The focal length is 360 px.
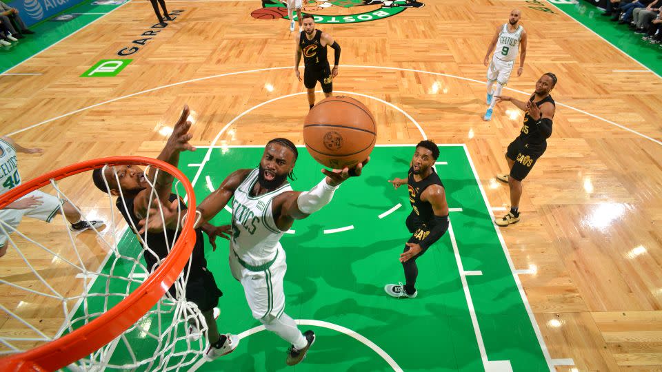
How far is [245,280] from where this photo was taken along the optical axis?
2998mm

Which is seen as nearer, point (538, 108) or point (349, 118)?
point (349, 118)

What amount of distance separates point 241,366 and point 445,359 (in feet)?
6.56

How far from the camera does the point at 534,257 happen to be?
14.8ft

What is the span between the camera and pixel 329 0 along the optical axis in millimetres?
13656

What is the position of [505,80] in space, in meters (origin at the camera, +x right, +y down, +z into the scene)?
(3.26, -1.97, 6.72)

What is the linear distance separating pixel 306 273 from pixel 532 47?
9.17 metres

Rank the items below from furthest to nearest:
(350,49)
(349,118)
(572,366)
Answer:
(350,49) > (572,366) > (349,118)

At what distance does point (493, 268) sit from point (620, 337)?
1329 mm

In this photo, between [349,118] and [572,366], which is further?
[572,366]

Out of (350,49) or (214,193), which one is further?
(350,49)

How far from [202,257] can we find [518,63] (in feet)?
29.9

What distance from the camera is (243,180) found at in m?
3.04

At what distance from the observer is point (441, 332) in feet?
12.3

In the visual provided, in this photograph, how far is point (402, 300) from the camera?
4.06 meters

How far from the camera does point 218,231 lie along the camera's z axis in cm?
327

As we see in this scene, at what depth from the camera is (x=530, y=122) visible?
4426 millimetres

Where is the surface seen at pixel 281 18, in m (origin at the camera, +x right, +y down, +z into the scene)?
(-1.65, -5.60, 12.09)

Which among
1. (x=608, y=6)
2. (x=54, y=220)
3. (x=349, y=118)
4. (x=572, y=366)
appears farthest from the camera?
(x=608, y=6)

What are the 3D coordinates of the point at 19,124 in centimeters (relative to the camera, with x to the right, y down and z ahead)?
(-620, -123, 719)

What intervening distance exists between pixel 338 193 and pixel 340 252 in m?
1.14

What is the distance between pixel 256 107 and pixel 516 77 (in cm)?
598

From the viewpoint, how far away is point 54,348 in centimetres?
156
